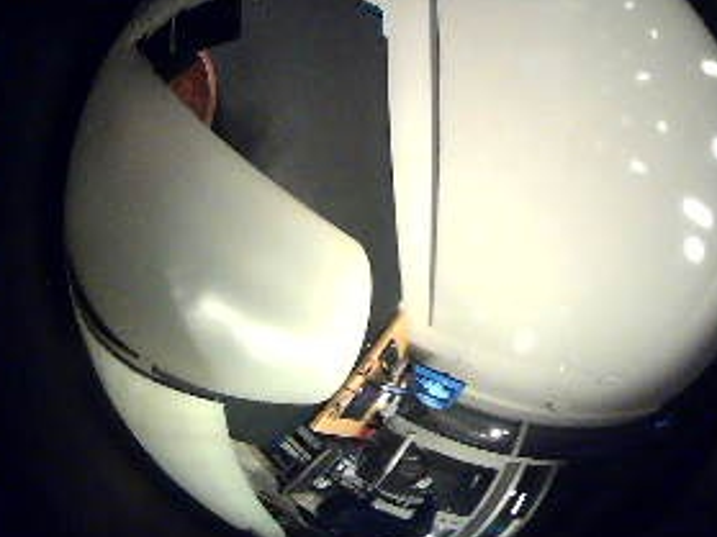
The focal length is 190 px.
Estimate the distance between the camera and the spot at pixel (474, 140). Measure in centimeters.
36.5
Which is nearer to us in this shot, the spot at pixel (548, 360) or the spot at pixel (409, 358)?
spot at pixel (548, 360)
Please compare the spot at pixel (373, 196) and the spot at pixel (420, 373) and say which is nearer to the camera.
spot at pixel (373, 196)
Report the depth value at the spot at pixel (520, 373). Measure in centimeters.
79.7
